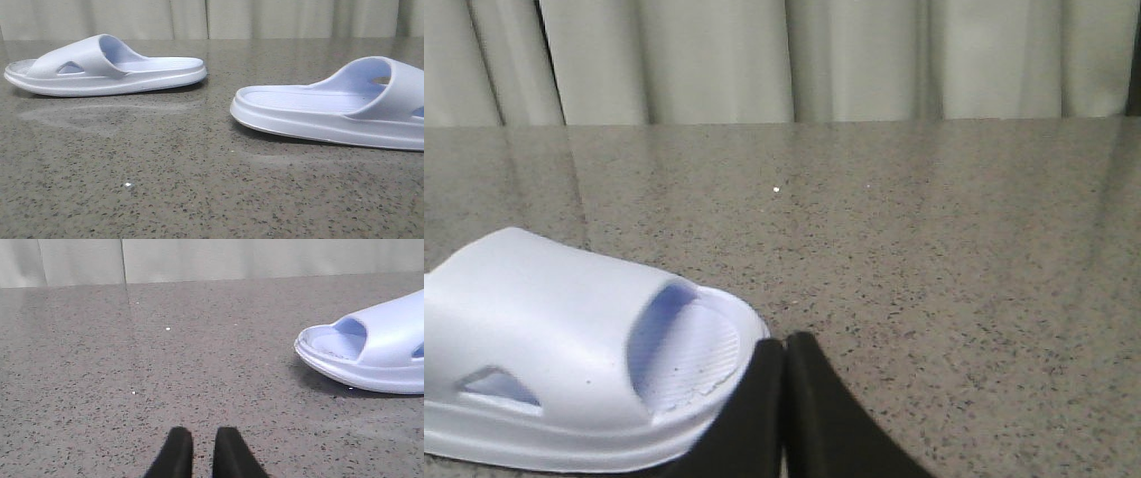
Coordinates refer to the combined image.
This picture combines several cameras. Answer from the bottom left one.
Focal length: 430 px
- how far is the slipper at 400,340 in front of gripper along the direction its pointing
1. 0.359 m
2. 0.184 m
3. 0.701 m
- 2.
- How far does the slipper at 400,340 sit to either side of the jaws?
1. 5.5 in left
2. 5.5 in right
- 2.
